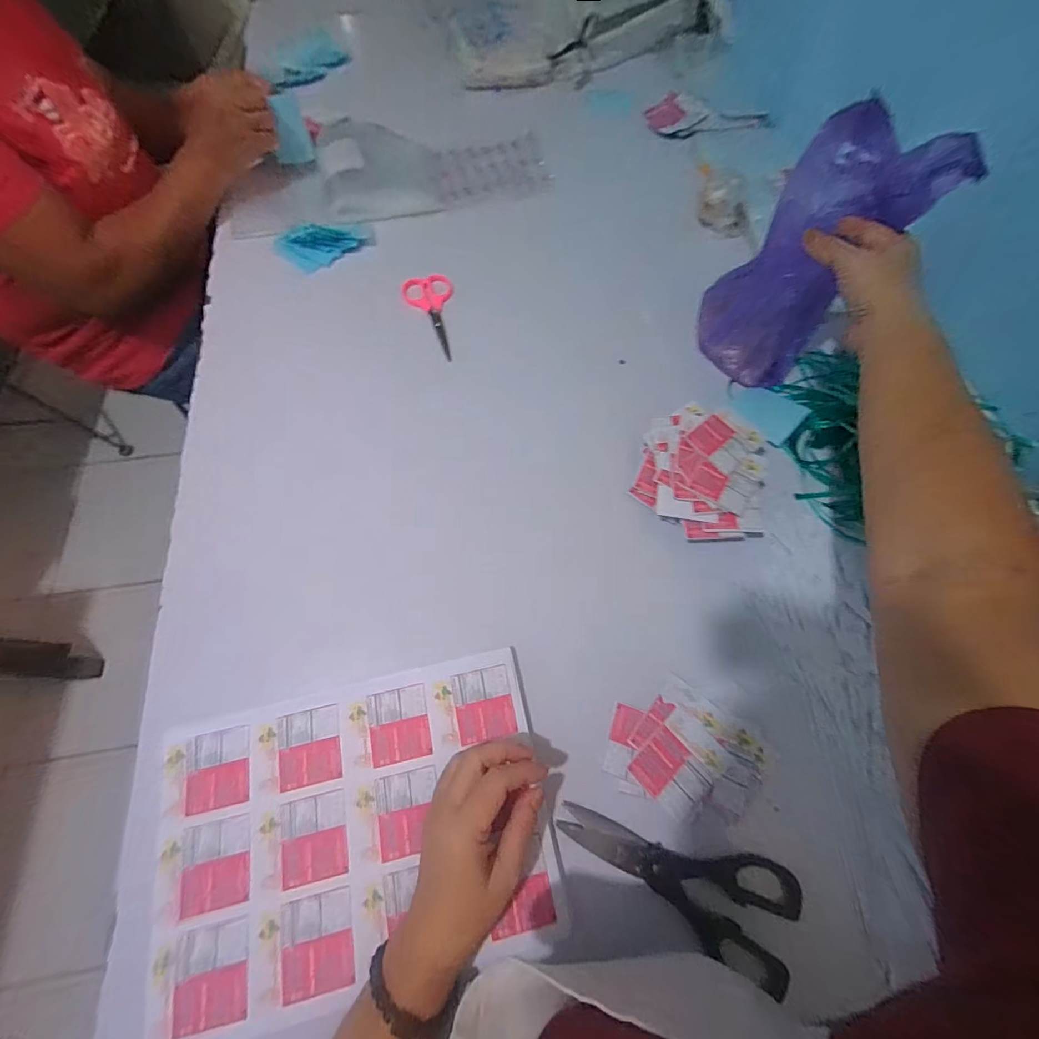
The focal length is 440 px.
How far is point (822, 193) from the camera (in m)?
0.464
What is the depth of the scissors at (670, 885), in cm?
34.4
